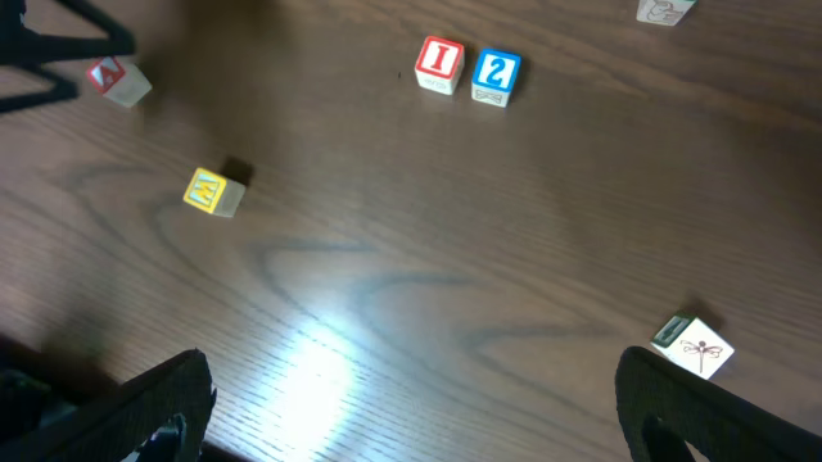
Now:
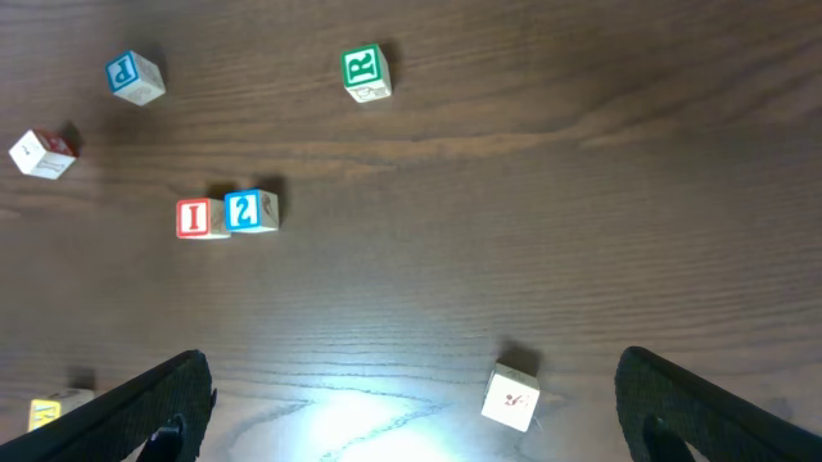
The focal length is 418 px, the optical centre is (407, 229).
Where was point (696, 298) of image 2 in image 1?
out of view
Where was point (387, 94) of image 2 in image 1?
[673, 23]
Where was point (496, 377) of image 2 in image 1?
[695, 324]
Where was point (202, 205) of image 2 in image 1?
[453, 50]
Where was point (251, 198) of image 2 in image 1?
[509, 62]
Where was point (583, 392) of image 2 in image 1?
[752, 371]
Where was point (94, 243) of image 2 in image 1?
[299, 46]
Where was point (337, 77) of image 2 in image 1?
out of view
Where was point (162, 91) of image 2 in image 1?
out of view
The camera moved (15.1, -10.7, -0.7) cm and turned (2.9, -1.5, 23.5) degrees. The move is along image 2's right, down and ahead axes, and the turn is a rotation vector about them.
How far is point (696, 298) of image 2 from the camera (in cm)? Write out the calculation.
Match in image 1: out of view, so can't triangulate
Estimated depth ≈ 28.0 cm
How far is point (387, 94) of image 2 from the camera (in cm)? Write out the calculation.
Match in image 1: (673, 23)
Lens distortion: small
Corrected for the turn = (673, 23) rotated by (-2.9, 1.5, -23.5) degrees = (581, -43)
Disparity in x = 581 - 387 = 194 px
Pixels from centre = 581 - 407 = 174 px
Depth = (focal length × move right - pixels from centre × move ahead) / disparity = (418 × 15.1 - 174 × (-0.7)) / 194 = (6311.8 - (-121.8)) / 194 = 6433.6 / 194 = 33.2 cm
